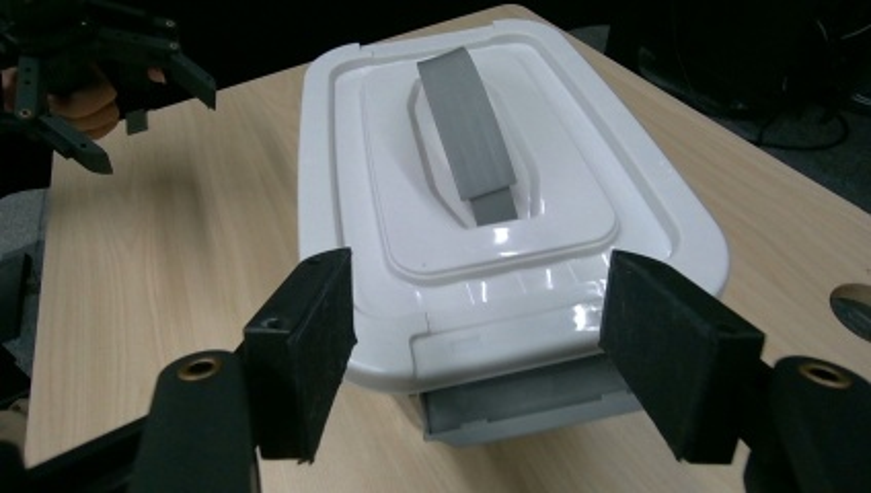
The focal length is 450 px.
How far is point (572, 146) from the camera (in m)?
0.22
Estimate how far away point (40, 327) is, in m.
0.33
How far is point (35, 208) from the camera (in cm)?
144.5
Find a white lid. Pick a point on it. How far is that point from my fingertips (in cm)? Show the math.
Where the fingertips would meet: at (470, 280), depth ≈ 11.2 cm
White lid: at (494, 185), depth ≈ 18.3 cm
Forward = object depth - fingertip depth = 18.3 - 11.2 = 7.1 cm
Right of the fingertips ≈ 1.5 cm
Down from the fingertips ≈ -3.4 cm
Total distance = √(forward² + right² + down²) = √(7.1² + 1.5² + (-3.4)²) = 8.0 cm
